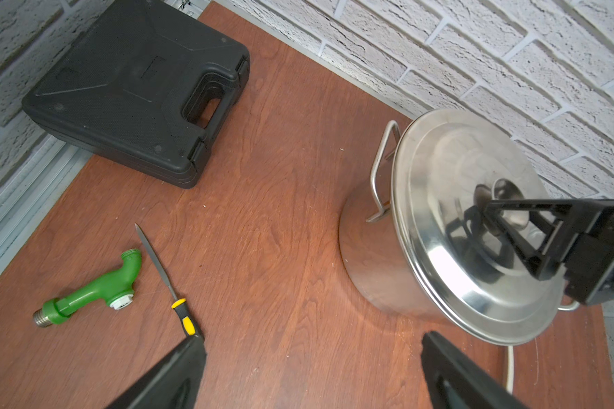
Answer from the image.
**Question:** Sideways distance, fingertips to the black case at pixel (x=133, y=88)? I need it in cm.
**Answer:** left 22.0 cm

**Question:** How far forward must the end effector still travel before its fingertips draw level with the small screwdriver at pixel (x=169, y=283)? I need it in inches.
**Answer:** approx. 6.3 in

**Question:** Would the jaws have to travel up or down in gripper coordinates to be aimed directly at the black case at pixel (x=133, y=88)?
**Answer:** up

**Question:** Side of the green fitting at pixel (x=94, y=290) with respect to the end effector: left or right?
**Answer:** left

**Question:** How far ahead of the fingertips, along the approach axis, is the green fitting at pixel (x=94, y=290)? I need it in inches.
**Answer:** approx. 5.0 in

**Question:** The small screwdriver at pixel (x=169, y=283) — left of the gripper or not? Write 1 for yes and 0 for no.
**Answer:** 1

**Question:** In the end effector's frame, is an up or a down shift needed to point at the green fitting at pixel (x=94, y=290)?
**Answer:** down

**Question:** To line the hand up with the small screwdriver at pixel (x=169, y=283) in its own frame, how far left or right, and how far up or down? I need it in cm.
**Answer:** left 18.4 cm and down 12.1 cm

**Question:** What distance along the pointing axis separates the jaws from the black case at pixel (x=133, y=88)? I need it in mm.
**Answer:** approx. 250 mm

